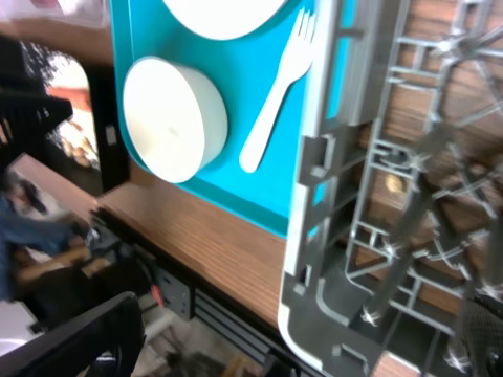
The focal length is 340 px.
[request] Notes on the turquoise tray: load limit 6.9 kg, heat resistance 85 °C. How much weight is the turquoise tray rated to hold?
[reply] 6.9 kg
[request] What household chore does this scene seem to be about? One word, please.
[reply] Dishwashing
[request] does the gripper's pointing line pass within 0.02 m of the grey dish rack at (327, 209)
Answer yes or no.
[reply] No
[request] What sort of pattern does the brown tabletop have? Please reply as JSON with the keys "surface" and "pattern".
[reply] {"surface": "brown tabletop", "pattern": "wood grain"}
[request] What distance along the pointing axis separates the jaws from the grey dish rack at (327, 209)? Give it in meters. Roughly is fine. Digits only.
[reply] 0.13
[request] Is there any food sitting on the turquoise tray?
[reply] No, no food is visible there.
